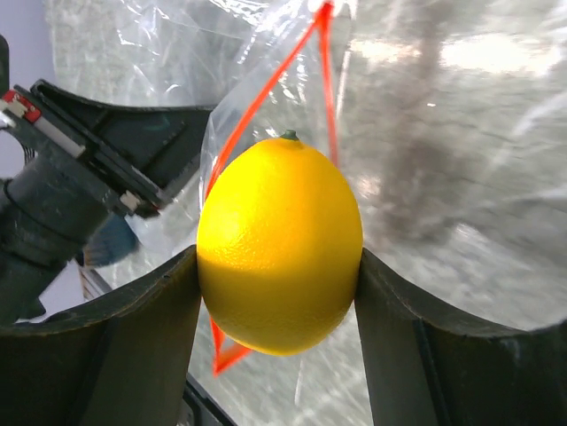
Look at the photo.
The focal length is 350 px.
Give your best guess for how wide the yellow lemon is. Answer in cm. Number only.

5.9

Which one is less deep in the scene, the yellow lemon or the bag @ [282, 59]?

yellow lemon

